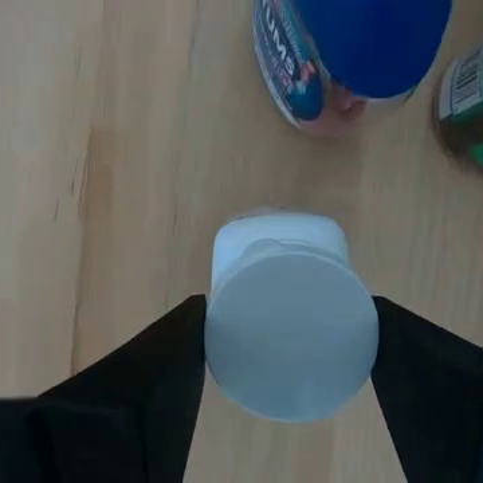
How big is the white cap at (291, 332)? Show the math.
Real span ≈ 5.2 cm
Opposite edges: (291, 213), (291, 420)
Span in pixels = 420 − 213 = 207 px
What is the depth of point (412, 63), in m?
0.12
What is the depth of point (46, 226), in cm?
32.8
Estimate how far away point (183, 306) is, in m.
0.10
